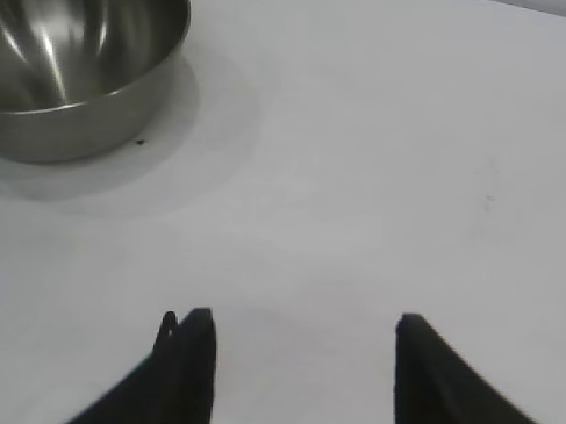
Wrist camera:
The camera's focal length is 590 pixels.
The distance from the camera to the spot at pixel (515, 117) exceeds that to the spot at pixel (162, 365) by 339 millimeters.
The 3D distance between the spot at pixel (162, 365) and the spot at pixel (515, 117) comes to 401 millimeters.
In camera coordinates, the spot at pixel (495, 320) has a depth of 330 millimeters.
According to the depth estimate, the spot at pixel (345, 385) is 304 millimeters from the camera.
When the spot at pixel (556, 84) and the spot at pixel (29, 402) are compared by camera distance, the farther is the spot at pixel (556, 84).
